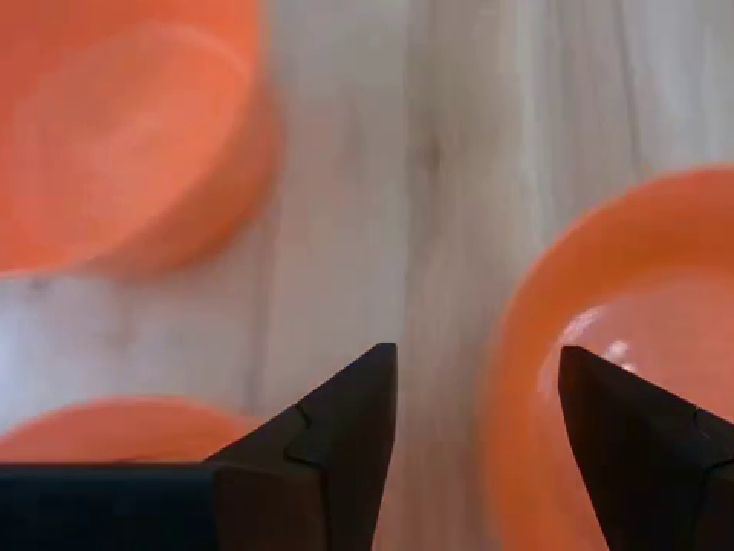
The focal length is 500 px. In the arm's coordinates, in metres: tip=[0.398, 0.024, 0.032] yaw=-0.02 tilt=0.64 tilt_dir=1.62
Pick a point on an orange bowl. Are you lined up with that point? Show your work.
Orange bowl: pixel (730, 282)
Where the gripper would land, going straight down: (474, 380)
Gap right in the picture ≈ 0.074 m
Gap up in the picture ≈ 0.027 m
Picture right, in the arm's axes = (cos(yaw), sin(yaw)) = (cos(-0.02), sin(-0.02)) = (1.000, -0.020)
Picture up, in the arm's axes = (-sin(yaw), cos(yaw)) = (0.020, 1.000)
Move = gap right × picture right + gap up × picture up = 0.074 × (1.000, -0.020) + 0.027 × (0.020, 1.000) = (0.075, 0.026) m
Target = tip + move = (0.398, 0.024) + (0.075, 0.026) = (0.473, 0.050) m
Length of the move = √(0.075² + 0.026²) = 0.079 m
Lined up (within 0.02 m)? 0.079 ≥ 0.02, so no
